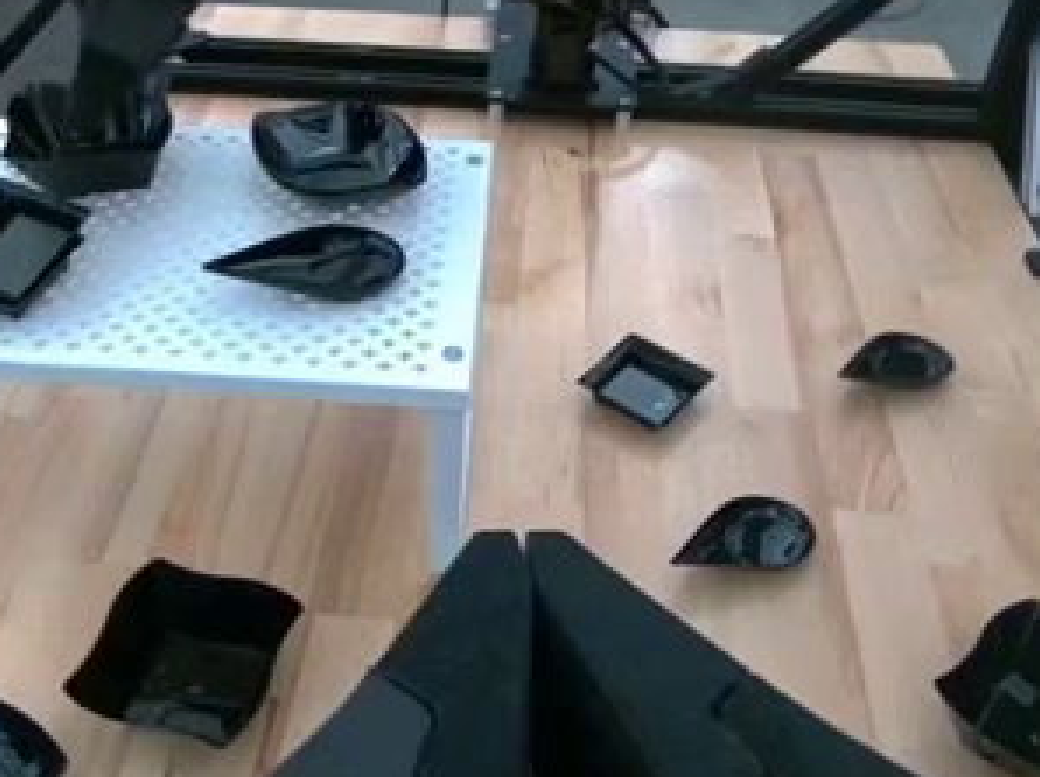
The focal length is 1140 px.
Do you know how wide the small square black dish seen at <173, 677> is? Approximately 8.4 centimetres
